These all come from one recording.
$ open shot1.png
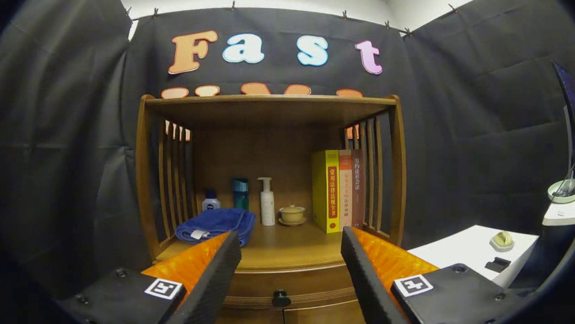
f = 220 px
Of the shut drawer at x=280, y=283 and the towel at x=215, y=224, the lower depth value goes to the shut drawer.
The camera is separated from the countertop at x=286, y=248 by 21 inches.
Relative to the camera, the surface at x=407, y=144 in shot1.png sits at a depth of 52 inches.
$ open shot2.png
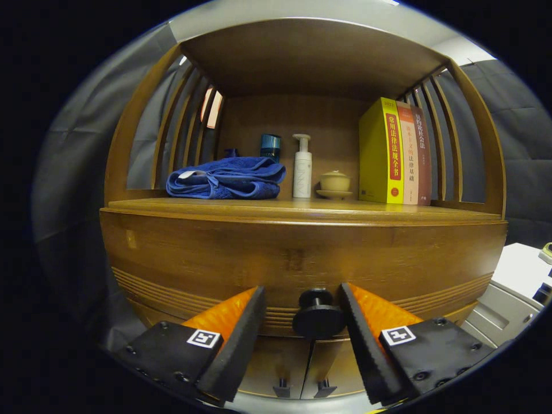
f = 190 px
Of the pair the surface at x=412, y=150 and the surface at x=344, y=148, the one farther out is the surface at x=344, y=148.
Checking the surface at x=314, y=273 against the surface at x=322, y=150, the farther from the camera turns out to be the surface at x=322, y=150.
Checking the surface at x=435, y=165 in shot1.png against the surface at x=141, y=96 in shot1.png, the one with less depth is the surface at x=141, y=96 in shot1.png.
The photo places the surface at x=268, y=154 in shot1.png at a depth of 31 inches.
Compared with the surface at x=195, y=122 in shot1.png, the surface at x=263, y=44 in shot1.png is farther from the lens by 23 inches.
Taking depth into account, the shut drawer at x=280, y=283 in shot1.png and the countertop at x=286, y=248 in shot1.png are 5 inches apart.
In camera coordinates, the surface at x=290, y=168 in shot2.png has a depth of 21 inches.
